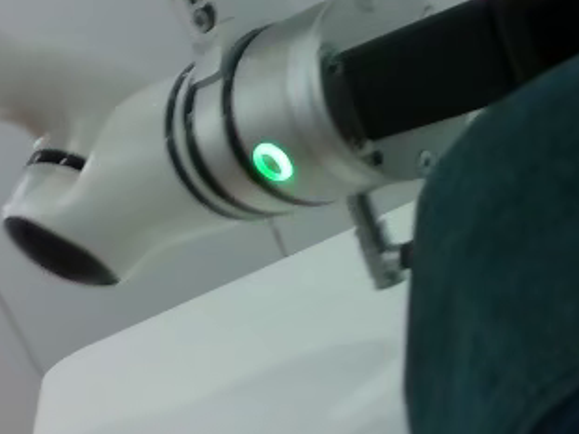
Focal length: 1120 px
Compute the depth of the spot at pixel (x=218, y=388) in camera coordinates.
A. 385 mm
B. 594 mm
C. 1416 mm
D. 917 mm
B.
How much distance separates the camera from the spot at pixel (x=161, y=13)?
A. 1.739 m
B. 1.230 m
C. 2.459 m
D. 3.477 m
B.
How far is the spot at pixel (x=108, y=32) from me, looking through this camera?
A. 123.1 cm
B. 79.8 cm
A.
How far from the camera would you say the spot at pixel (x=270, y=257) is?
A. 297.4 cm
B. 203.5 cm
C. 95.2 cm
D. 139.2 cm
D.
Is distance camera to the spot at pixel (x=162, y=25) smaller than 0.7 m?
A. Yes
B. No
B.
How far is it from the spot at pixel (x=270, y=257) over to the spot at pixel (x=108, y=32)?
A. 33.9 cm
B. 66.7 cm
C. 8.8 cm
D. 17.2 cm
A.
